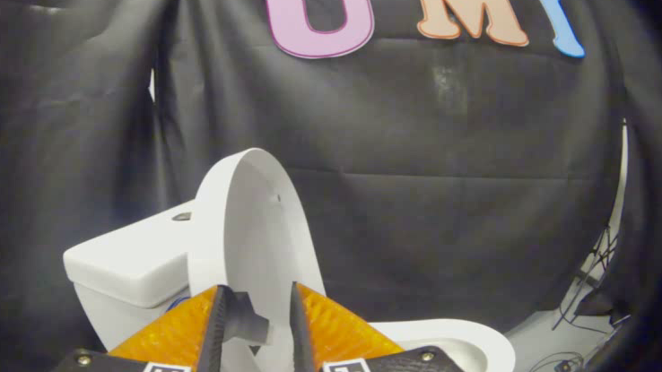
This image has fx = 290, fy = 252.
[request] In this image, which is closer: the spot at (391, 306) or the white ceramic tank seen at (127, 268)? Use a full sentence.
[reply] In the comparison between the spot at (391, 306) and the white ceramic tank seen at (127, 268), the closer to the camera is the white ceramic tank seen at (127, 268).
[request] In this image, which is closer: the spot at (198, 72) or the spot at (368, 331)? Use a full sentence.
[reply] In the comparison between the spot at (198, 72) and the spot at (368, 331), the closer to the camera is the spot at (368, 331).
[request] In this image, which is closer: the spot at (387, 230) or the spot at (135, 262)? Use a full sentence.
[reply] In the comparison between the spot at (387, 230) and the spot at (135, 262), the closer to the camera is the spot at (135, 262).
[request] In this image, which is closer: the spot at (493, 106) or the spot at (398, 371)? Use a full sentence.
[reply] In the comparison between the spot at (493, 106) and the spot at (398, 371), the closer to the camera is the spot at (398, 371).
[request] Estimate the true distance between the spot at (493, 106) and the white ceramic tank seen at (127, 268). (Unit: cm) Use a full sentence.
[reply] The straight-line distance between the spot at (493, 106) and the white ceramic tank seen at (127, 268) is 81.7 cm.
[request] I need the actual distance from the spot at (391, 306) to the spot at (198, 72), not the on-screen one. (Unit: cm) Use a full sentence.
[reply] The vector from the spot at (391, 306) to the spot at (198, 72) has a length of 91.9 cm.
